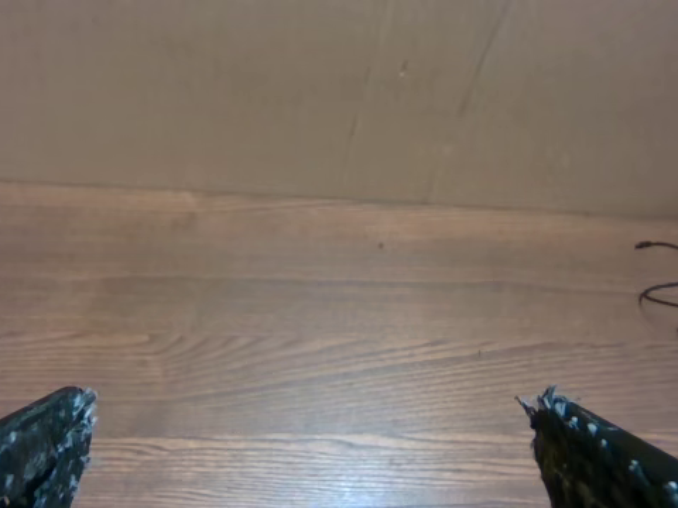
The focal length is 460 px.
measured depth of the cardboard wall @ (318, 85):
60.2 centimeters
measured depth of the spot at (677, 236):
82.8 centimeters
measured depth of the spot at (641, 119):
68.5 centimeters
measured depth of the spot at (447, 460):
51.0 centimeters
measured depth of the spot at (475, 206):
79.5 centimeters
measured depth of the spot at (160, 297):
58.3 centimeters
